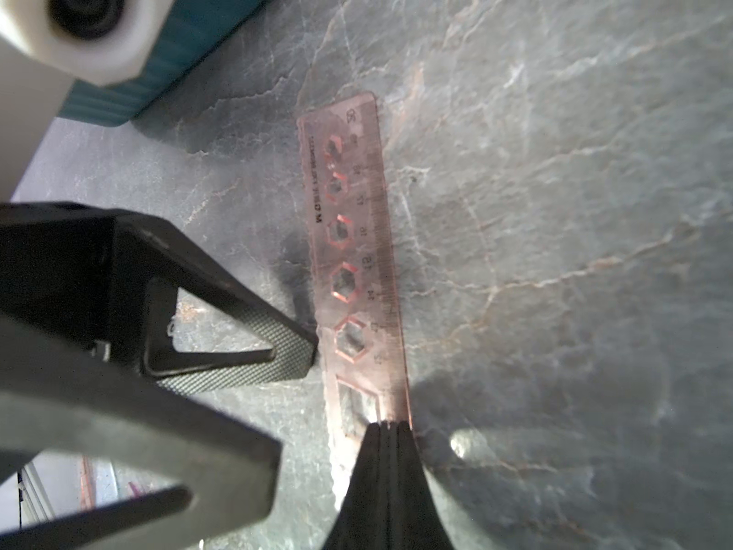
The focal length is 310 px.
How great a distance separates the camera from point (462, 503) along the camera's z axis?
9.2 centimetres

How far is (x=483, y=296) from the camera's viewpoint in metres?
0.088

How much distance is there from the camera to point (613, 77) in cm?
6.8

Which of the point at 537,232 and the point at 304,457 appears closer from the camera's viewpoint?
the point at 537,232

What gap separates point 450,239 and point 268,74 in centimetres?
11.1

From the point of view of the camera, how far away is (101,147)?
0.276 m

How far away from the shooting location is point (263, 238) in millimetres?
146

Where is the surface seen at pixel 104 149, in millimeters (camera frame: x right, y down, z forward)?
(-220, -99, 270)

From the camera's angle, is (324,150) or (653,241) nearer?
(653,241)

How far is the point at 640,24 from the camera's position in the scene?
0.065 m

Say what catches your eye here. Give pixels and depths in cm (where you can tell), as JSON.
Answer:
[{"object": "desk", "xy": [609, 239], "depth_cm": 7.0}, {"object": "nearby storage box", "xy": [169, 63]}, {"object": "brown ruler", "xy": [359, 266], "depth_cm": 11.1}]

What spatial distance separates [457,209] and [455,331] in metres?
0.035

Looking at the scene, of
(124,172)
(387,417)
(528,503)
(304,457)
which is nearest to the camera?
(528,503)

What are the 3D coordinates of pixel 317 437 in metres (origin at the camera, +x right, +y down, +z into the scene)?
(-0.019, 0.060, 0.126)

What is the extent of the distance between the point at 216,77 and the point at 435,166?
13.7cm

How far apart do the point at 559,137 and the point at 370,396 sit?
93 mm

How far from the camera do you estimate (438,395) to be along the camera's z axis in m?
0.097

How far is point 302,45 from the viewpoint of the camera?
0.126 m
